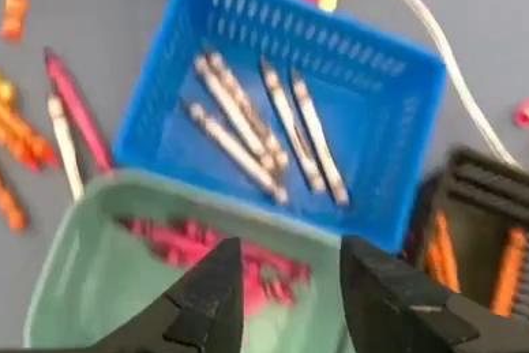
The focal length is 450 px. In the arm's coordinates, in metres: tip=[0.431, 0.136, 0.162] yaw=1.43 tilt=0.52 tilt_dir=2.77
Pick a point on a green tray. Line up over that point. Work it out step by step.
Green tray: at (105, 277)
Spot straight below the gripper: (232, 257)
Gap right in the picture ≈ -0.073 m
Gap up in the picture ≈ -0.011 m
Picture right, in the arm's axes = (cos(yaw), sin(yaw)) = (cos(1.43), sin(1.43)) = (0.140, 0.990)
Picture up, in the arm's axes = (-sin(yaw), cos(yaw)) = (-0.990, 0.140)
Move = gap right × picture right + gap up × picture up = -0.073 × (0.140, 0.990) + (-0.011) × (-0.990, 0.140) = (0.001, -0.074) m
Target = tip + move = (0.431, 0.136) + (0.001, -0.074) = (0.432, 0.062) m
Distance to move = √(0.001² + (-0.074)²) = 0.074 m
Lined up before moving (within 0.02 m)? 0.074 ≥ 0.02, so no
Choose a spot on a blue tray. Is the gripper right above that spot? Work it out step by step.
Blue tray: at (375, 78)
Spot straight below the gripper: (232, 257)
Gap right in the picture ≈ 0.086 m
Gap up in the picture ≈ 0.110 m
Picture right, in the arm's axes = (cos(yaw), sin(yaw)) = (cos(1.43), sin(1.43)) = (0.140, 0.990)
Picture up, in the arm's axes = (-sin(yaw), cos(yaw)) = (-0.990, 0.140)
Move = gap right × picture right + gap up × picture up = 0.086 × (0.140, 0.990) + 0.110 × (-0.990, 0.140) = (-0.097, 0.101) m
Target = tip + move = (0.431, 0.136) + (-0.097, 0.101) = (0.334, 0.237) m
Distance to move = √((-0.097)² + 0.101²) = 0.140 m
Lined up (within 0.02 m)? 0.140 ≥ 0.02, so no
